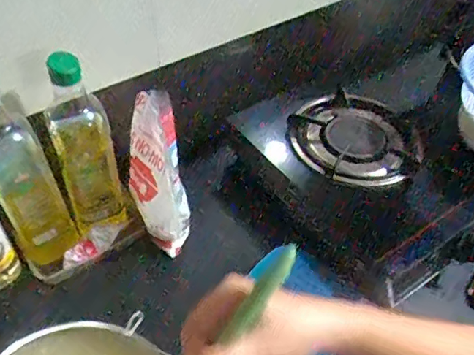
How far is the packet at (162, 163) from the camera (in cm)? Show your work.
Endpoints: (142, 90), (171, 258)
Real size ≈ 23.2 cm
Size in pixels = √((171 − 142)² + (258 − 90)²) = 170 px
Focal length ≈ 490 px
Depth = focal length × real size / size in pixels = 490 × 23.2 / 170 = 66.9 cm
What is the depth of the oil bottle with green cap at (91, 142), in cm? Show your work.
Endpoints: (56, 51), (107, 222)
Real size ≈ 22.5 cm
Size in pixels = √((107 − 56)² + (222 − 51)²) = 178 px
Depth = focal length × real size / size in pixels = 490 × 22.5 / 178 = 61.9 cm
